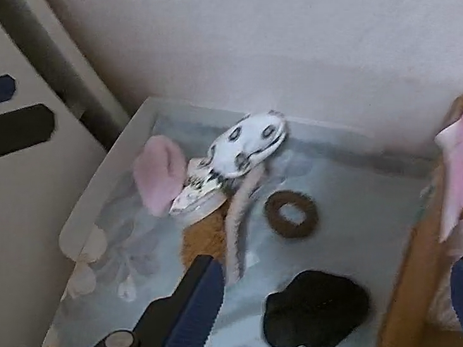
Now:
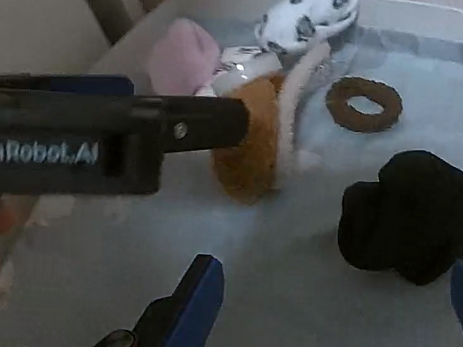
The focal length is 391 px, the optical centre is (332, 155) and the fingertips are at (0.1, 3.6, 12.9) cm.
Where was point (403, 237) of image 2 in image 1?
[303, 327]
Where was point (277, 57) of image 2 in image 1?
[222, 187]
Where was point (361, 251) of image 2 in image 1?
[277, 337]
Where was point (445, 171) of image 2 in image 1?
[330, 285]
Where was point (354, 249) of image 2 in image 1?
[273, 336]
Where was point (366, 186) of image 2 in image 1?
[279, 295]
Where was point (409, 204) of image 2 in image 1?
[310, 306]
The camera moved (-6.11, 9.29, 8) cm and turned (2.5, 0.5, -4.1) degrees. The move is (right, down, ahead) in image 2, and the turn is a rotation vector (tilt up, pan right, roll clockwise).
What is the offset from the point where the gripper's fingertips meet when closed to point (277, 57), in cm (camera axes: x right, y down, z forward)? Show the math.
Match in image 1: (222, 187)
Lens distortion: small
Without the rotation = (222, 187) rotated by (-2.5, -0.5, 4.1) degrees = (215, 196)
Shift in y = 196 - 57 = 139 px
Pixels from centre = 196 - 155 = 41 px
Depth = (focal length * move down - pixels from centre * move ahead) / shift = (391 * 9.29 - 41 * 8) / 139 = (3632.39 - 328) / 139 = 3304.39 / 139 = 23.8 cm
Right of the camera ~ -3.4 cm
Down from the camera ~ -6.1 cm
Offset = (right, down, depth) - fingertips = (-3.4, -6.1, 23.8) - (0.1, 3.6, 12.9) = (-3.5, -9.7, 10.9) cm
Between the fingers? no
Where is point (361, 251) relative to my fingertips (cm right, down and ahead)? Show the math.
Match in image 1: (277, 337)
Lens distortion: too large to triangulate
Depth by eye ~ 16.2 cm
Right of the camera = (x - centre x) * depth / focal length = (361 - 332) * 16.2 / 391 = 1.2 cm
Down from the camera = (y - centre y) * depth / focal length = (251 - 155) * 16.2 / 391 = 4.0 cm
Offset = (right, down, depth) - fingertips = (1.2, 4.0, 16.2) - (0.1, 3.6, 12.9) = (1.1, 0.4, 3.3) cm
Between the fingers? no
